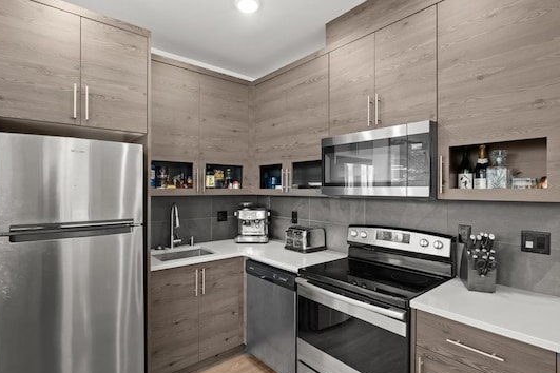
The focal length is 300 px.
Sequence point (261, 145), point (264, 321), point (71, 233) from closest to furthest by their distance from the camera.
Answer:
1. point (71, 233)
2. point (264, 321)
3. point (261, 145)

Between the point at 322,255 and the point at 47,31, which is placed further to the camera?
the point at 322,255

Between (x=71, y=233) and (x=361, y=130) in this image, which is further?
(x=361, y=130)

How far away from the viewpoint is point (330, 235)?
2604mm

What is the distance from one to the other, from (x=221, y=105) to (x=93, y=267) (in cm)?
171

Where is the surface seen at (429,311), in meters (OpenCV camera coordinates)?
(0.67, 0.56, 1.36)

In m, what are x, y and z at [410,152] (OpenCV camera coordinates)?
(0.73, -0.19, 1.73)

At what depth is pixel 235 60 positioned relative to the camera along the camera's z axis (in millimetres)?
2978

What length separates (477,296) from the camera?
1.48m

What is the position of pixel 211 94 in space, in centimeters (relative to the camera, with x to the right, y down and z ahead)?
(-61, -82, 271)

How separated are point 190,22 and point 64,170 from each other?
141 centimetres

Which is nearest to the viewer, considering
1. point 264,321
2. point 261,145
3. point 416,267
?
point 416,267

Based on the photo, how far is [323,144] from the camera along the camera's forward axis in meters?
2.21

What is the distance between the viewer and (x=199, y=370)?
2.31m

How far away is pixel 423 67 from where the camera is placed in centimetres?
173

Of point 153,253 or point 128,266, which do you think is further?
point 153,253

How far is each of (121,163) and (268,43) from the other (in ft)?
5.34

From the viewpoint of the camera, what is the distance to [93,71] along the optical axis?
1.74m

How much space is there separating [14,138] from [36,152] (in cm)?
10

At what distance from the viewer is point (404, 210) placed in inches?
83.5

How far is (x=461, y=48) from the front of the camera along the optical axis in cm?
159

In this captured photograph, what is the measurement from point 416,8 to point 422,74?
380 millimetres

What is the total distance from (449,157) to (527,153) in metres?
0.36
